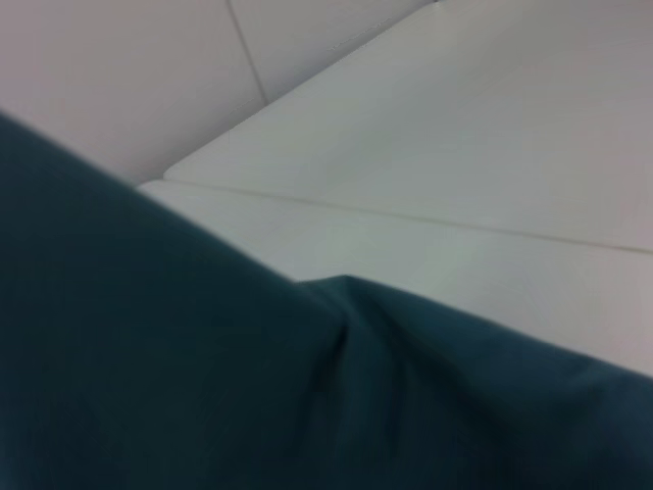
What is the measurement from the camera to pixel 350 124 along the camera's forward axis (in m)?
0.678

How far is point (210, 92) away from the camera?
0.818 metres

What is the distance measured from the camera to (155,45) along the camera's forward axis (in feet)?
2.474

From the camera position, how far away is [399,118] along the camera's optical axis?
641mm

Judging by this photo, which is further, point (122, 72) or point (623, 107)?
point (122, 72)

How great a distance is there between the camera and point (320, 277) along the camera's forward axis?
1.405 feet

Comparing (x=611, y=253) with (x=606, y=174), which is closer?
(x=611, y=253)

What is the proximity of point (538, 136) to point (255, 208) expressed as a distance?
0.252 m

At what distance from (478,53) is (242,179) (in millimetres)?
324

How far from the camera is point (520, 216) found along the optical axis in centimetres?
41.3

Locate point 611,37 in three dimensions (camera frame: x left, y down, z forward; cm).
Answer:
(-28.7, -21.6, 64.2)

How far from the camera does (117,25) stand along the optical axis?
71.8 cm

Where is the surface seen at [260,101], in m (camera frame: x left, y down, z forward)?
(0.101, -0.207, 0.876)

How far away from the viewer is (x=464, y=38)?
2.656ft

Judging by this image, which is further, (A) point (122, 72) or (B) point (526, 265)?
(A) point (122, 72)

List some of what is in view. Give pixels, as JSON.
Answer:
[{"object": "blue shirt", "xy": [205, 388]}]

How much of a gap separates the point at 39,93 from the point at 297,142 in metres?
0.282

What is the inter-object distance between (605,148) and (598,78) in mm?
143
